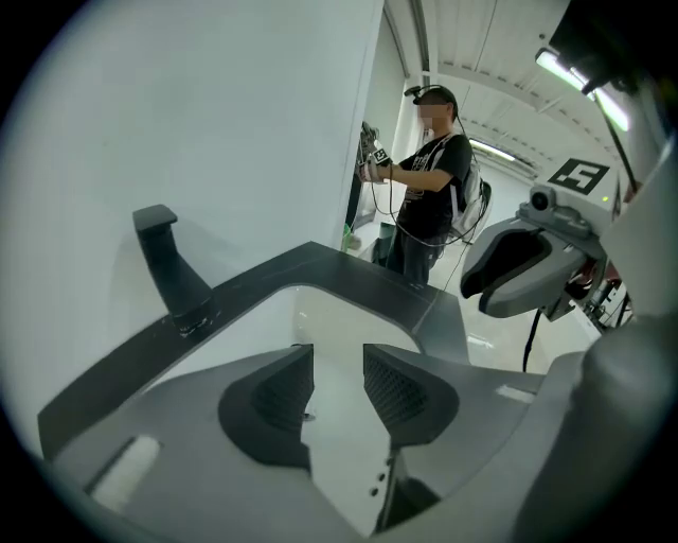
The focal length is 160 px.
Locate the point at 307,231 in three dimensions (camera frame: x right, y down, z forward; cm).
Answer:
(-11.0, -13.2, 52.3)

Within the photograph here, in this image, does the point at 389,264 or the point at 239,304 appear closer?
the point at 239,304

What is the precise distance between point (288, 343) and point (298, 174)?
430 mm

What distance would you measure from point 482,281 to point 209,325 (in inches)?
14.20

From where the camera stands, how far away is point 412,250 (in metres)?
0.810

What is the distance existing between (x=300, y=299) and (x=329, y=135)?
0.507 m

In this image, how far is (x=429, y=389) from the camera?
0.048 metres

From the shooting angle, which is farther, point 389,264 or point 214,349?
point 389,264

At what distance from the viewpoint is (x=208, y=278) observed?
0.859 feet

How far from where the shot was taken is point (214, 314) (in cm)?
22.9

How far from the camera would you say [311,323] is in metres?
0.349

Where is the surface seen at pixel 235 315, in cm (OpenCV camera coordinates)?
(-18.0, 7.7, 24.0)

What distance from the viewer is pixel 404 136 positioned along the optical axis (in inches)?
65.23

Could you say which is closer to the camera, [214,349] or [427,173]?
[214,349]

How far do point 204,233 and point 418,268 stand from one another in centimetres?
91.7

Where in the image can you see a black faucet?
[170,264]

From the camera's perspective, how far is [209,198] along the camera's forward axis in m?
0.215

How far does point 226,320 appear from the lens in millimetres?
227
